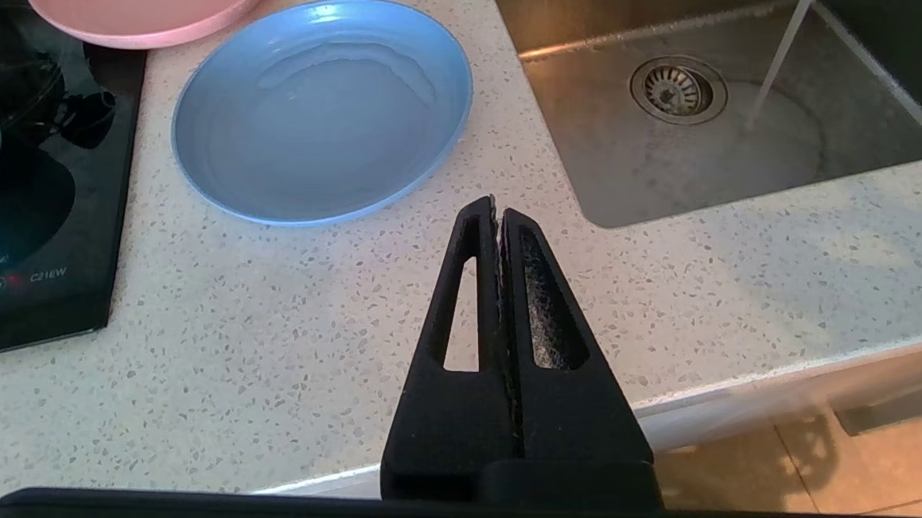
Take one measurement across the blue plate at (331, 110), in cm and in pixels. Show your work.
Real size ≈ 19.9 cm
Opposite edges: (172, 145), (471, 80)
Size in pixels = √((471 - 172)² + (145 - 80)²) = 306 px
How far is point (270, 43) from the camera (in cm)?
39.7
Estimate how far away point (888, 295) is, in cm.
27.8
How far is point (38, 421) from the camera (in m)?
0.276
